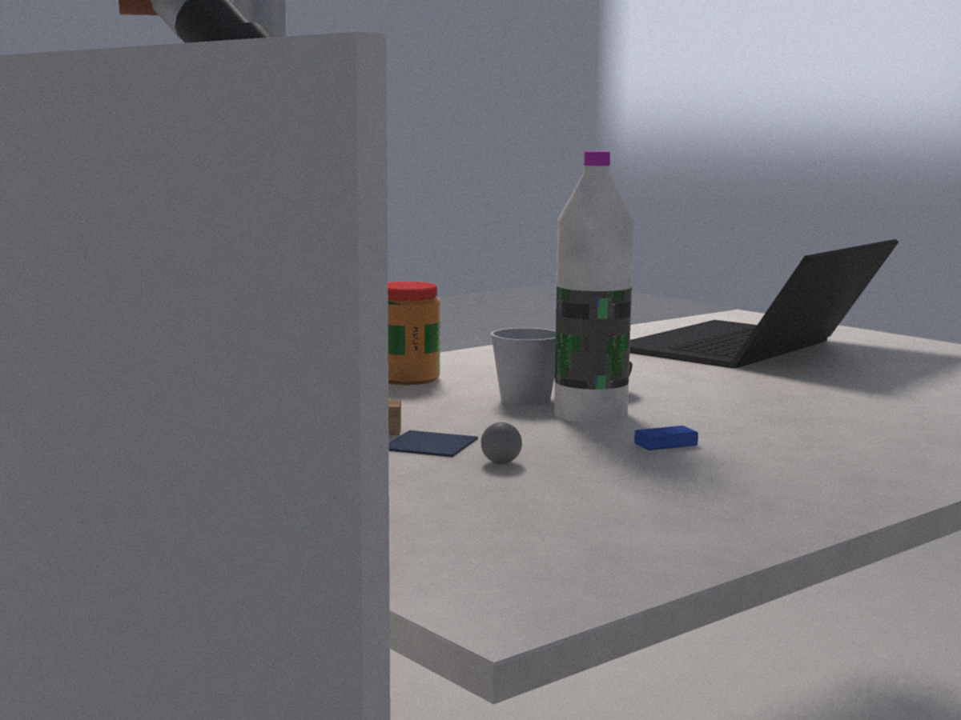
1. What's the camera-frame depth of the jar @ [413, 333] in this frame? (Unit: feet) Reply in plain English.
That's 5.6 feet.
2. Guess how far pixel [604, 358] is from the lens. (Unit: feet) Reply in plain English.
That's 4.9 feet.
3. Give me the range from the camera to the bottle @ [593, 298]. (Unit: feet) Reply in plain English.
That's 4.9 feet.
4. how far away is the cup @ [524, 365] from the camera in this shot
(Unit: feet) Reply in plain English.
Approximately 5.2 feet.
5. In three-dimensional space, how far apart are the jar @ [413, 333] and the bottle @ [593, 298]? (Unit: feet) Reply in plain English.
It comes to 1.0 feet.
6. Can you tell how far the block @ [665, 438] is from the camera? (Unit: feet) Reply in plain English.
I'd say 4.6 feet.
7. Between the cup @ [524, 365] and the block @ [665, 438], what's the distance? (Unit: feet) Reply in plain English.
About 0.8 feet.
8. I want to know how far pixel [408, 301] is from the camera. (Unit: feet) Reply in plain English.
Maybe 5.6 feet.
